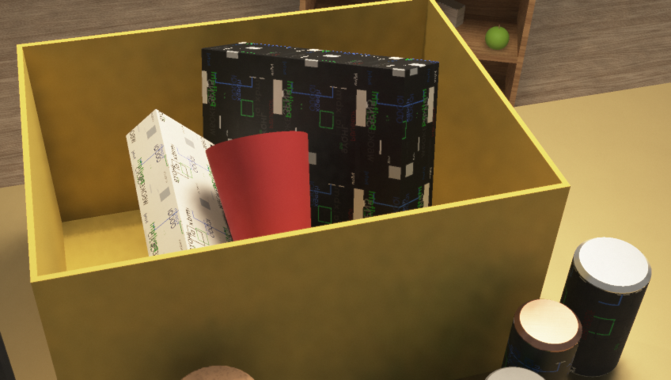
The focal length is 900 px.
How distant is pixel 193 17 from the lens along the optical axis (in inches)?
114.23

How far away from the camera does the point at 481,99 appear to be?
819mm

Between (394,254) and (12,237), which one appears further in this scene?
(12,237)

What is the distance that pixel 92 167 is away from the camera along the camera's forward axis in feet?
3.021

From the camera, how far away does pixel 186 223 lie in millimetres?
686

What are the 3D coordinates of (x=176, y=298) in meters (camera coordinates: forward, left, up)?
(0.651, 0.115, -0.078)

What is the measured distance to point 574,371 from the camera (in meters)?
0.827

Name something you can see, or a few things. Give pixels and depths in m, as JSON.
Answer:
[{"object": "box", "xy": [340, 116], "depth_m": 0.751}, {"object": "can", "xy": [604, 300], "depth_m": 0.760}]

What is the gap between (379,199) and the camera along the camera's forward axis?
29.49 inches

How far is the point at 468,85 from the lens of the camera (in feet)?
2.768

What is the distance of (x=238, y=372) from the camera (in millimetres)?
665

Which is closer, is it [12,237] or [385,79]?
[385,79]

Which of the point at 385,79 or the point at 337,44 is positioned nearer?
the point at 385,79

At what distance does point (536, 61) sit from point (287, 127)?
6.992 ft

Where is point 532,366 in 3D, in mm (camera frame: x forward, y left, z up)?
(704, -153, -137)

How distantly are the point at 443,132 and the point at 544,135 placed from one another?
0.230 meters

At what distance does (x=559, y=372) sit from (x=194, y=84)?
440mm

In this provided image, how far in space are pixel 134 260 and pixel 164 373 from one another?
0.125 metres
